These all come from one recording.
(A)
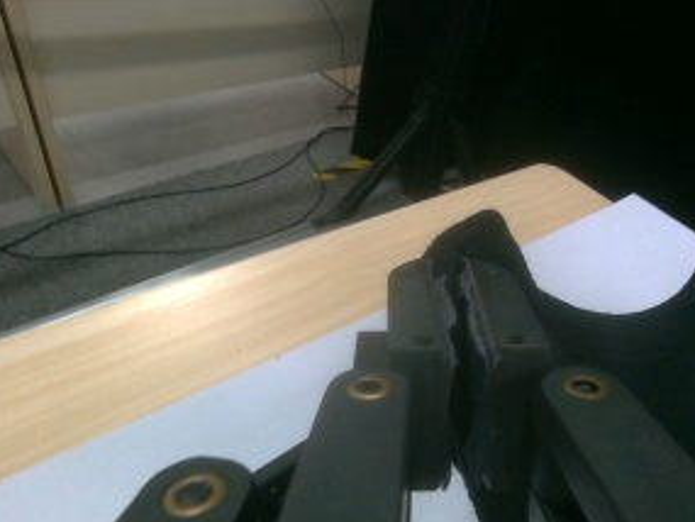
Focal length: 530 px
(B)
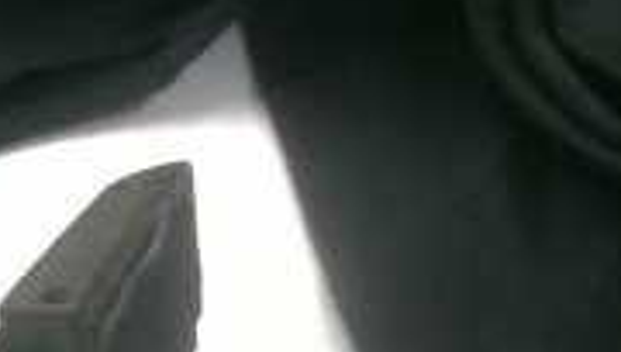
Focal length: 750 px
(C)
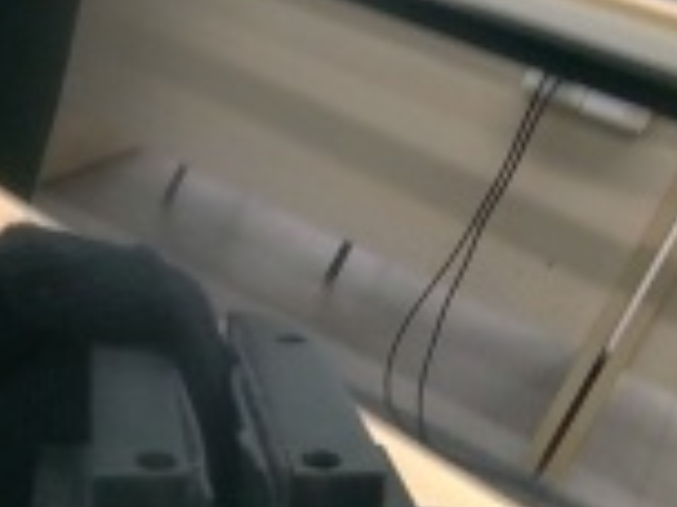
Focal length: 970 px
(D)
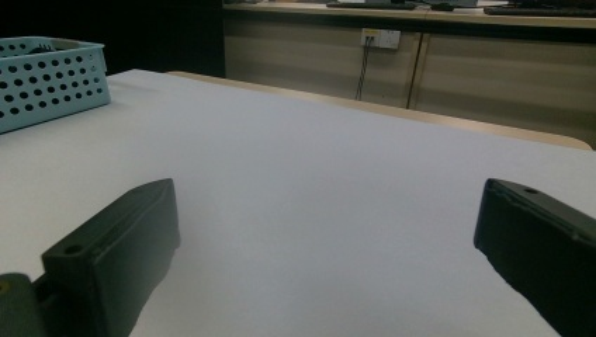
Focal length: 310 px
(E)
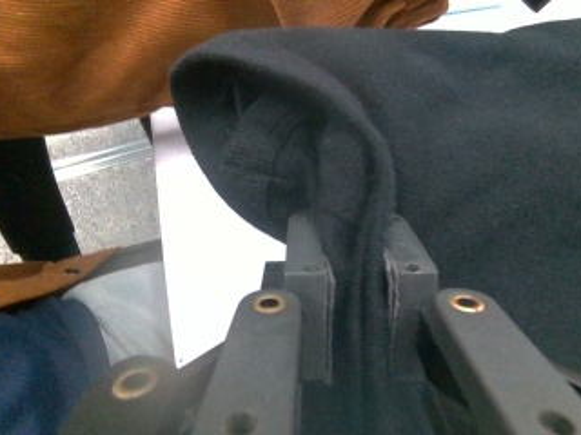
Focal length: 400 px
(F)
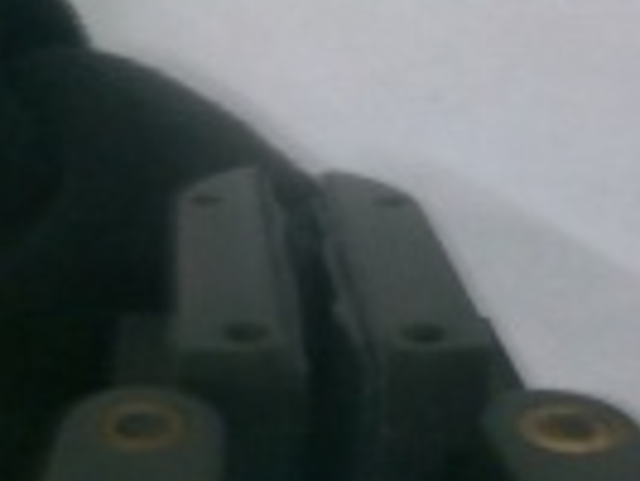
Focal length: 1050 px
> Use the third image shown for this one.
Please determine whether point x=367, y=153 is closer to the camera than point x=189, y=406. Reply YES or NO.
NO
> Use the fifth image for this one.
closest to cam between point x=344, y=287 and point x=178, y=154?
Point x=344, y=287, by the look of it.
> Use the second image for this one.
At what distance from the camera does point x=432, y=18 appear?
Maybe 0.15 meters.
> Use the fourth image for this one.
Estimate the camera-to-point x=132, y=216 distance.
Around 0.07 meters.
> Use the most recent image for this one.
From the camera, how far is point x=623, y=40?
About 0.13 meters.
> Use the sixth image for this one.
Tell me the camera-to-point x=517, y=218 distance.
Looks like 0.12 meters.
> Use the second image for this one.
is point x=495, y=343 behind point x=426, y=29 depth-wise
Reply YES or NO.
NO
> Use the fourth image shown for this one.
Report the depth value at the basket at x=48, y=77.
Close to 0.39 meters.
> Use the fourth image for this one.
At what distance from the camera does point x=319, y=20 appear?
It's roughly 1.43 meters from the lens.
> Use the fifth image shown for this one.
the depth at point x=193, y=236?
0.20 meters.
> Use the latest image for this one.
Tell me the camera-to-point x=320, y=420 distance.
0.09 meters or so.
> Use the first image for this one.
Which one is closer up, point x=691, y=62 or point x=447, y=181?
Point x=691, y=62 sits closer.
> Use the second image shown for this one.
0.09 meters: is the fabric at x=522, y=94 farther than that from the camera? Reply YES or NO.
YES
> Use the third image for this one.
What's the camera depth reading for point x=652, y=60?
It's roughly 1.07 meters from the lens.
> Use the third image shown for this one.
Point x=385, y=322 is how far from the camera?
I'd estimate 1.99 meters.
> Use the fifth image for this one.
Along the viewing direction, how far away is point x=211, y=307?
Point x=211, y=307 sits about 0.18 meters away.
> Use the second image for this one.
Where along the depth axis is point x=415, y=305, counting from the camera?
I'd say 0.12 meters.
